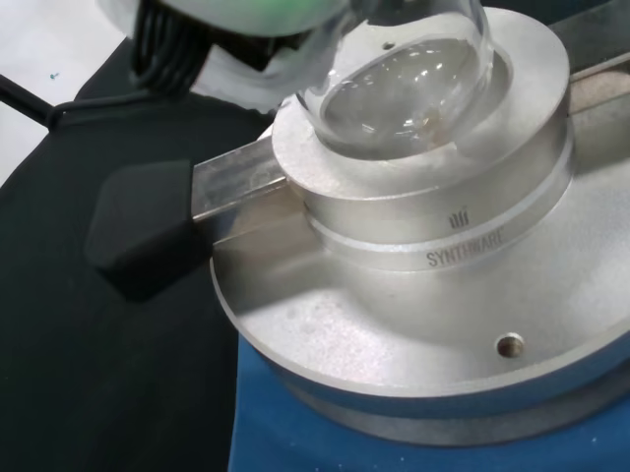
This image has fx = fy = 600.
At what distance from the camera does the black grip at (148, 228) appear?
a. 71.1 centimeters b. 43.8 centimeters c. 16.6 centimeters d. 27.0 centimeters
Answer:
c.
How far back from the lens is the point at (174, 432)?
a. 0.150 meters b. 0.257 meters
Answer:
b.
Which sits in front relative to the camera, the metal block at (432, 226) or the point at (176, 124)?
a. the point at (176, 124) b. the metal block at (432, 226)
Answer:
b.
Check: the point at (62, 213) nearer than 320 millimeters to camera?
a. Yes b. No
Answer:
b.
